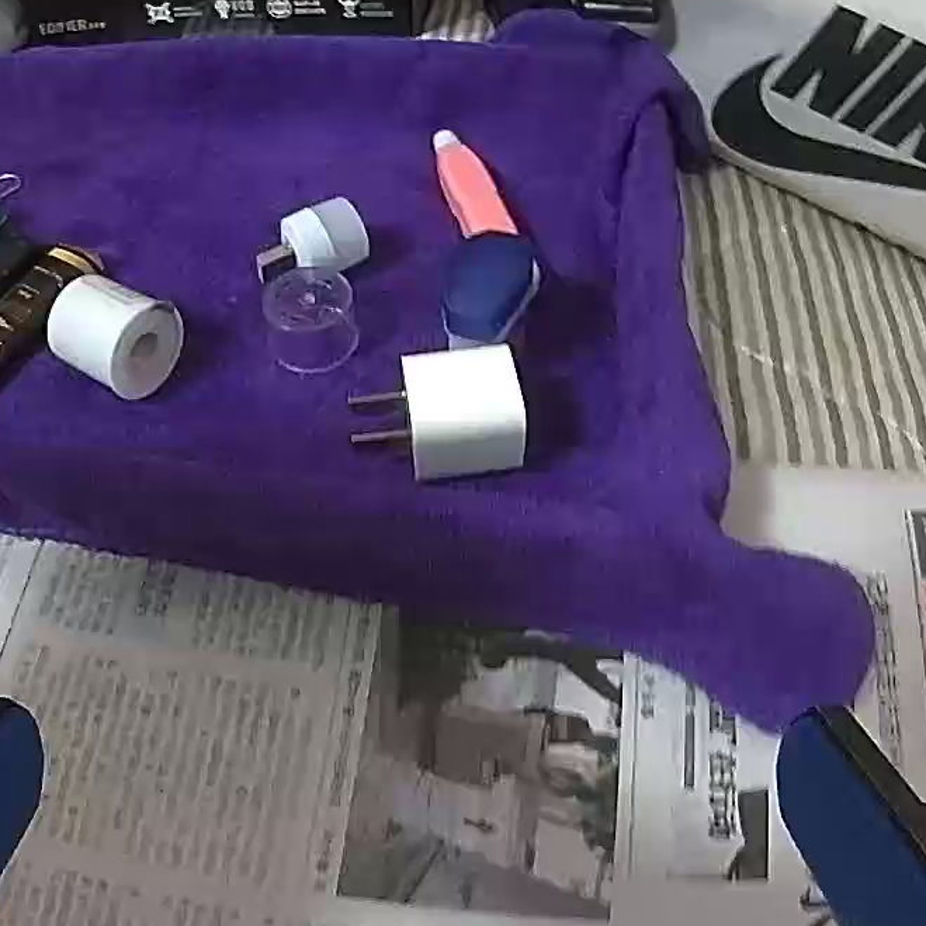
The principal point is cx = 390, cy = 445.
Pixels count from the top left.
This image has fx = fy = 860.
Q1. How many centimetres is the white roll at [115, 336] from the camera along each axis? The axes are x right, y down, z forward; give signed x, y, z.
A1. (-8.2, -3.4, 22.9)

